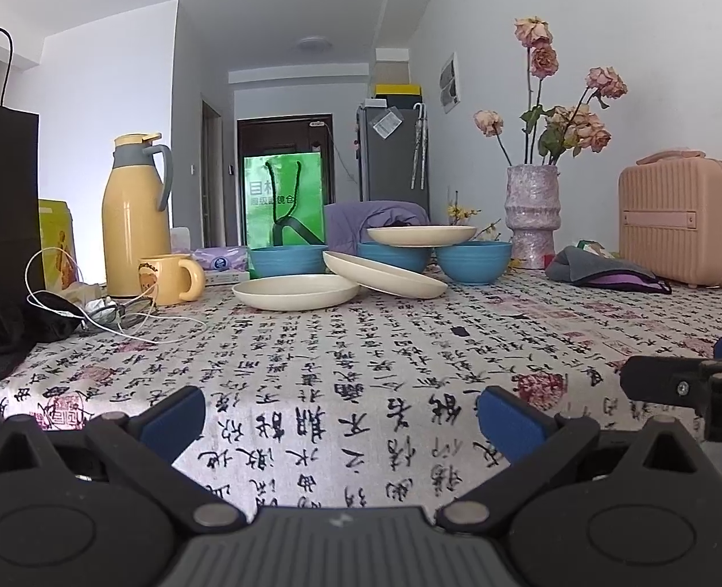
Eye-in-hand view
**how far the surface at (211, 112) from the surface at (528, 356)
(Unit: m) Format: JSON**
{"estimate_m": 4.39}

**Along the viewing direction, how far away is the surface at (528, 356)? (Unit: m) Format: JSON**
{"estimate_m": 0.36}

**Along the viewing direction, how far away is the surface at (693, 181)? (Unit: m) Format: JSON**
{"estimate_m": 0.57}

**Estimate how far from the lens the surface at (690, 280) is. (Unit: m) Format: JSON**
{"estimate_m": 0.61}

**Distance from camera: which is greater, the surface at (41, 53) or the surface at (353, 38)? Format: JSON**
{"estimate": "surface at (353, 38)"}

